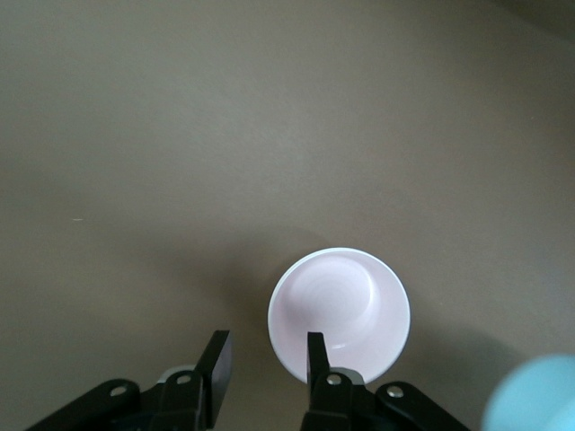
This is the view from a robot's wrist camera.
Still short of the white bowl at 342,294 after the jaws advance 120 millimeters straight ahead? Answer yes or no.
yes

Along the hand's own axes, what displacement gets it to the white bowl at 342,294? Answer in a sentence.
Move the gripper 61 millimeters right, 26 millimeters down and 174 millimeters forward.

